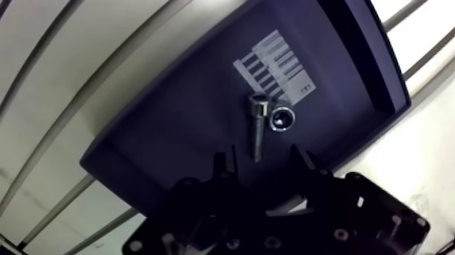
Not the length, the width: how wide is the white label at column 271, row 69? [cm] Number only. 3.6
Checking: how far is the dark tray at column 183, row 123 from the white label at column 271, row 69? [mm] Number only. 69
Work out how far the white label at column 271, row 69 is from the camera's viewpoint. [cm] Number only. 16.2
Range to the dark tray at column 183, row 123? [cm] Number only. 17.7
